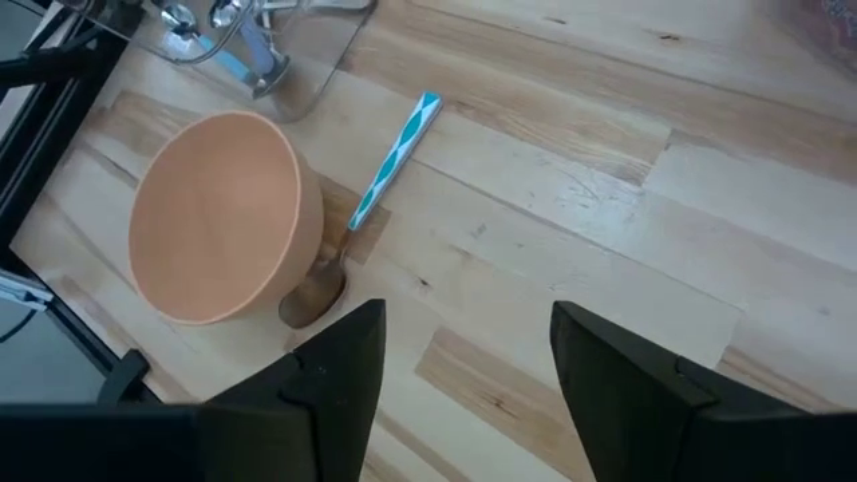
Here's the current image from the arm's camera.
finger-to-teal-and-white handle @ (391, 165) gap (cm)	23.2
